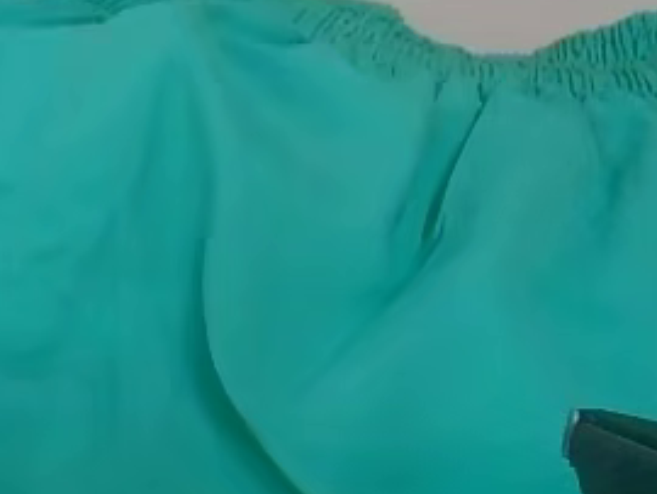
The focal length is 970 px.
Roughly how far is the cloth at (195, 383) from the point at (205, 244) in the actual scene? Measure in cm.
3.3 cm
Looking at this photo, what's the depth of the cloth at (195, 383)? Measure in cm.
19.5 cm
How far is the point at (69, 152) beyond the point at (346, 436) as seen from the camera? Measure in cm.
3.6 cm
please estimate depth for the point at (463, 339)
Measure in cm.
20.8 cm
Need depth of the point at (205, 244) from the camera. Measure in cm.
21.2 cm
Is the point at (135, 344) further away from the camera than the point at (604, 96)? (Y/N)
N
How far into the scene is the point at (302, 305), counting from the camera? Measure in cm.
20.6 cm
